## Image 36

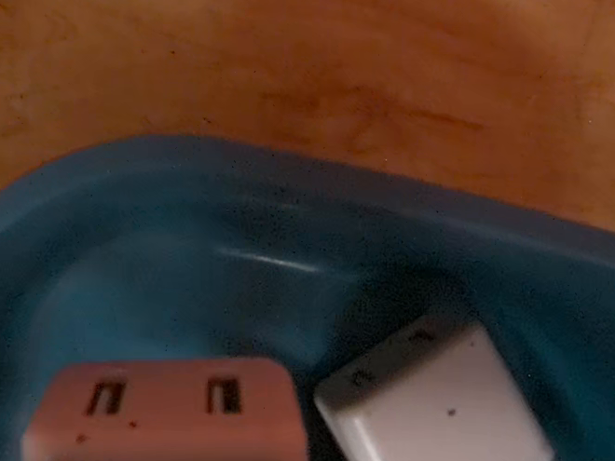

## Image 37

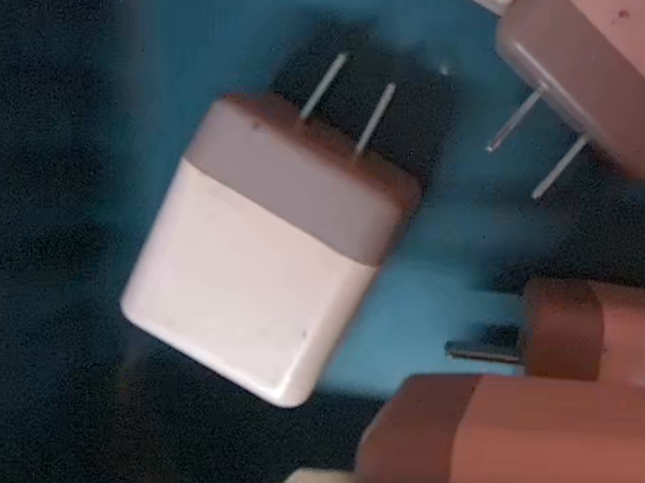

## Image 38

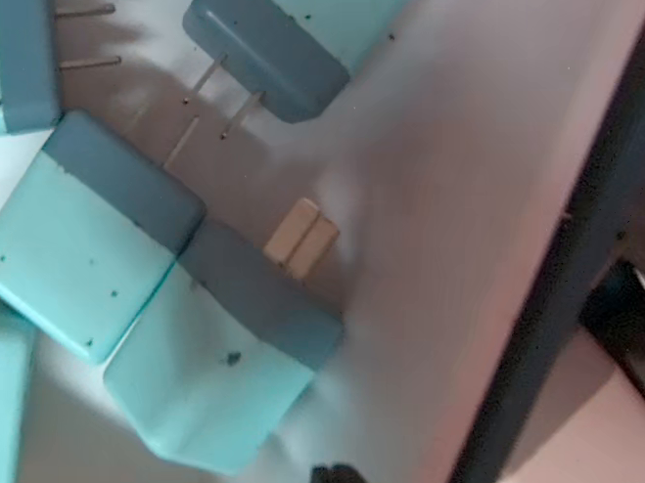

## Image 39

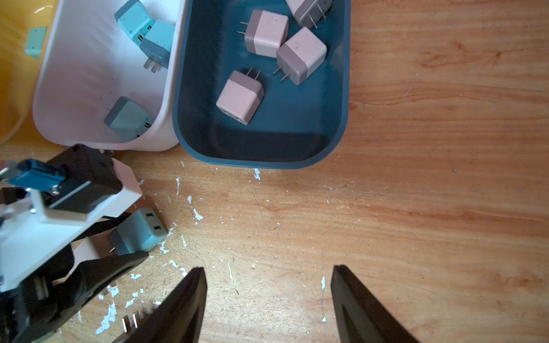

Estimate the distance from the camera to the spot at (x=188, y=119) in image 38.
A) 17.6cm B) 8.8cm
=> A)
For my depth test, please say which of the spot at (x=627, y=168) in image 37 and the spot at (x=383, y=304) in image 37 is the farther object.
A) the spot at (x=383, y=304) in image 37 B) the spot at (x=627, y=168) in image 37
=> A)
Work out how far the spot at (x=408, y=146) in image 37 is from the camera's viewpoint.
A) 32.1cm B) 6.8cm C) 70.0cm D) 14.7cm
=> D)
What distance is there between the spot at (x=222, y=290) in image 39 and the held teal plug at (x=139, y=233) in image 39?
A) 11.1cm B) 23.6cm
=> A)
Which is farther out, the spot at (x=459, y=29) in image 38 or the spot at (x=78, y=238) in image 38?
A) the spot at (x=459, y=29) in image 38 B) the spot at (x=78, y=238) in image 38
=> A)
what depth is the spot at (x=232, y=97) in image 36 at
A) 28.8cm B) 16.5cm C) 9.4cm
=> B)
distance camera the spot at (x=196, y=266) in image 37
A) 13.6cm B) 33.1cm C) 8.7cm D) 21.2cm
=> A)
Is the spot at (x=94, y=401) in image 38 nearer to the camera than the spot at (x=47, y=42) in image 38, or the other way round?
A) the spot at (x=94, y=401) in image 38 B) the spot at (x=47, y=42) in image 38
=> B)
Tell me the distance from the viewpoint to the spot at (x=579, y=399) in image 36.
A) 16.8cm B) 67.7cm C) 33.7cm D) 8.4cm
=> A)
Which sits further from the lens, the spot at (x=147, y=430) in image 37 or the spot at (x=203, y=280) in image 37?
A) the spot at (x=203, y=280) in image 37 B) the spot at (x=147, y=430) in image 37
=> B)
